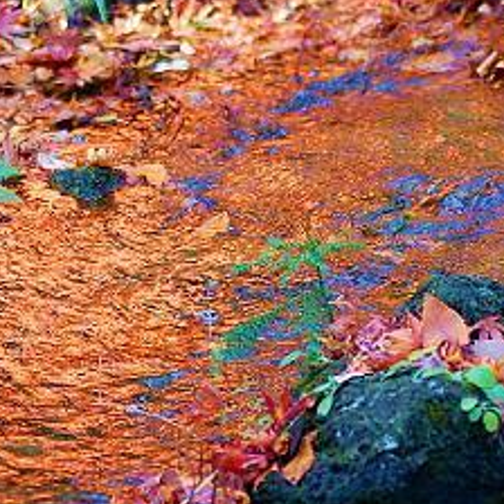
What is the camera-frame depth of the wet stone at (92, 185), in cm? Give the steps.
Edges: (49, 180), (124, 180)
Physical size parallel to the image plane ≈ 25.2 cm
Apparent size = 124 - 49 = 75 px
Focal length ≈ 1510 px
Depth = focal length * physical size / apparent size = 1510 * 25.2 / 75 = 507.4 cm
